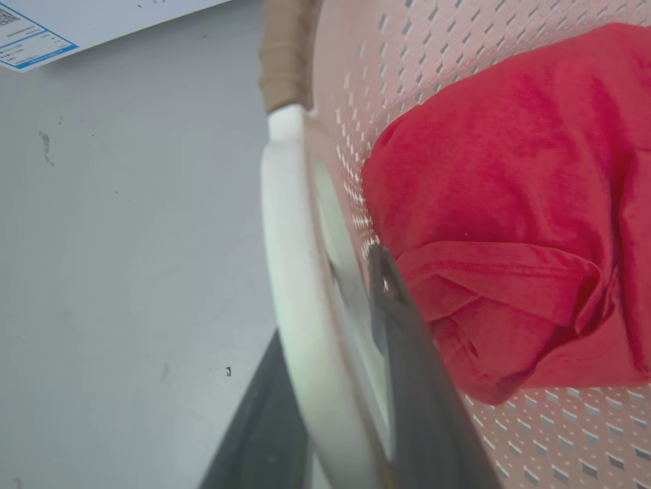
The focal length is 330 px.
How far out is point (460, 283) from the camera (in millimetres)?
187

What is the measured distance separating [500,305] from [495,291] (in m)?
0.013

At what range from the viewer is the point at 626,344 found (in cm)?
17.1

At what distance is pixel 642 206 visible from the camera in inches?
6.24

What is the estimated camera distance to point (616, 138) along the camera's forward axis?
17.2 cm

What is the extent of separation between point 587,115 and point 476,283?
4.69 inches

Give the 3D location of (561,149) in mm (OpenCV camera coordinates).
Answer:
(134, -54, 171)

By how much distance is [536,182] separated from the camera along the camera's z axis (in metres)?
0.178

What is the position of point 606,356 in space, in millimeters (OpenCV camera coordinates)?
(163, 66, 174)

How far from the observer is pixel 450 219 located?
0.193m

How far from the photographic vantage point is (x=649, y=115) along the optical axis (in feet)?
0.547

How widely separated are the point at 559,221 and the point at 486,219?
0.040 metres

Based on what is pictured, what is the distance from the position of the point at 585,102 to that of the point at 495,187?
71 millimetres

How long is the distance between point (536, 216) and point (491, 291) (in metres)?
0.050

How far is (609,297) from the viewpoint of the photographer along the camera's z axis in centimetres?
16.9

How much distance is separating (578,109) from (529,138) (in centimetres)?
3.2

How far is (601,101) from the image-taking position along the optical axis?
0.167m

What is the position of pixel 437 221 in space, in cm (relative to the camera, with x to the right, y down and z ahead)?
(6.7, -1.4, 19.1)
